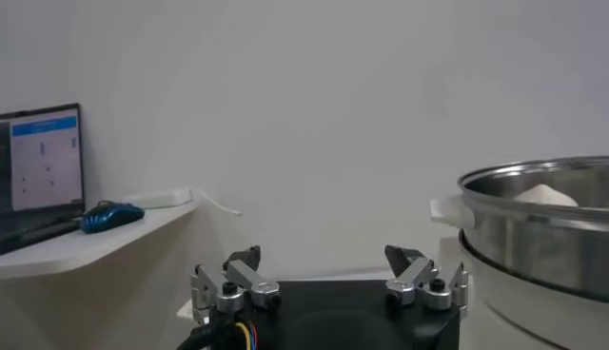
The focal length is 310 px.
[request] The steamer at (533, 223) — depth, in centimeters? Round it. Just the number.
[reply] 26
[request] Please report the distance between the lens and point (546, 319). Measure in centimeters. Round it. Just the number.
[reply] 27
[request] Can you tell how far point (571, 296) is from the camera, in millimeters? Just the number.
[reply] 246
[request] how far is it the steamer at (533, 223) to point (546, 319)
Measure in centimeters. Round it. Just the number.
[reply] 9
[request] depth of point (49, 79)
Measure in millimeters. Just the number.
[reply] 706
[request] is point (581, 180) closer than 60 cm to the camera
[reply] yes
